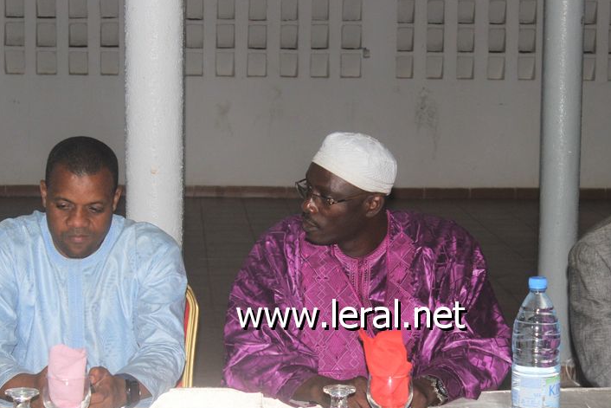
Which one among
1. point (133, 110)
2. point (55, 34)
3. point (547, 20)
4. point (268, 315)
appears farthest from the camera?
point (55, 34)

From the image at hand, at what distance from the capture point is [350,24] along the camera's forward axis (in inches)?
438

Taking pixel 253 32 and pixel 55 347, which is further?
pixel 253 32

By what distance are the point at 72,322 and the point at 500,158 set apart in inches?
356

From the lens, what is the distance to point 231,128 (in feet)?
37.1

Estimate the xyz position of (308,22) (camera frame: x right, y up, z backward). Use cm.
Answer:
(3, 192, -1104)

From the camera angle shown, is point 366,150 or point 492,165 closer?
point 366,150

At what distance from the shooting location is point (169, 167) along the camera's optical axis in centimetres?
403

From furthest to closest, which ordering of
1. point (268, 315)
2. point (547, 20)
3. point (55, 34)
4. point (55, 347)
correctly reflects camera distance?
point (55, 34)
point (547, 20)
point (268, 315)
point (55, 347)

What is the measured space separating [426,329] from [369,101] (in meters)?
8.29

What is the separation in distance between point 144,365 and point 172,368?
12 centimetres

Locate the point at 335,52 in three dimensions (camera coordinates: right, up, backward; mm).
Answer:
(322, 1634, -11202)

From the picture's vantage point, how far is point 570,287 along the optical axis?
3.32 metres

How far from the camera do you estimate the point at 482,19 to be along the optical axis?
11.1 m

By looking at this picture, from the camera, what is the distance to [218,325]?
6441 millimetres

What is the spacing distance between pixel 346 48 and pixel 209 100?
158cm

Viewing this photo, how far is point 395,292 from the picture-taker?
3180mm

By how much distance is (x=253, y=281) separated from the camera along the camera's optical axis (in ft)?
10.2

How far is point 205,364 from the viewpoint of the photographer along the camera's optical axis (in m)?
5.59

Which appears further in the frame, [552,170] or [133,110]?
[552,170]

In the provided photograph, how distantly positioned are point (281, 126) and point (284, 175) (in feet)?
1.79

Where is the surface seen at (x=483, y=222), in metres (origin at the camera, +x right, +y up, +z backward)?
(1.75, -0.18, -10.19)

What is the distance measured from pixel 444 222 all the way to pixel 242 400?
0.98 meters
